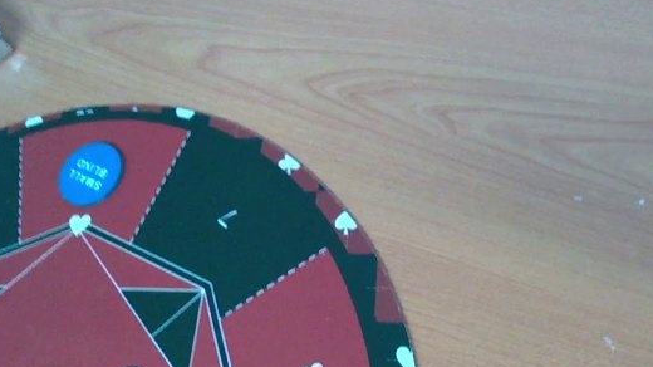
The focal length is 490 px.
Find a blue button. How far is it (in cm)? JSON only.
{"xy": [91, 175], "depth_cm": 34.6}
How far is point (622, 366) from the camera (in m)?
0.259
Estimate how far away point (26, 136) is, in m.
0.372
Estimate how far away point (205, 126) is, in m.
0.349
